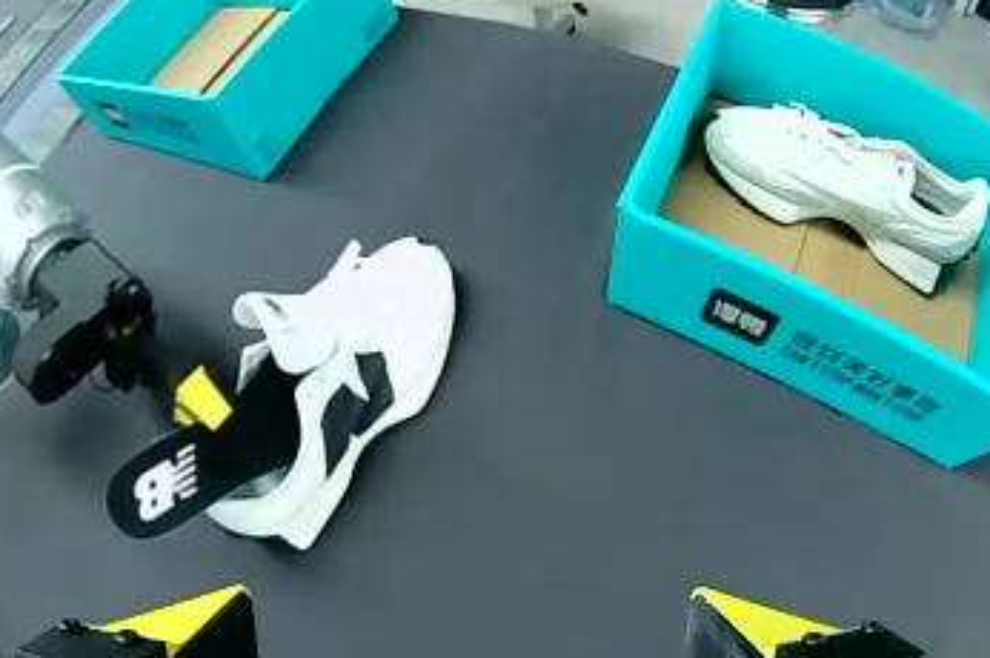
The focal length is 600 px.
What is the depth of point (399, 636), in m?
0.452
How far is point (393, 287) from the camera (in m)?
0.491
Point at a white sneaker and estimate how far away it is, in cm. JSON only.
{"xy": [794, 164], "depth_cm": 45.8}
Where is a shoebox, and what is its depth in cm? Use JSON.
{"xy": [948, 370], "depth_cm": 32.1}
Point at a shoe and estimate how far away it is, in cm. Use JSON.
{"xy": [361, 336], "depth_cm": 46.1}
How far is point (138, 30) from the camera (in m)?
0.681
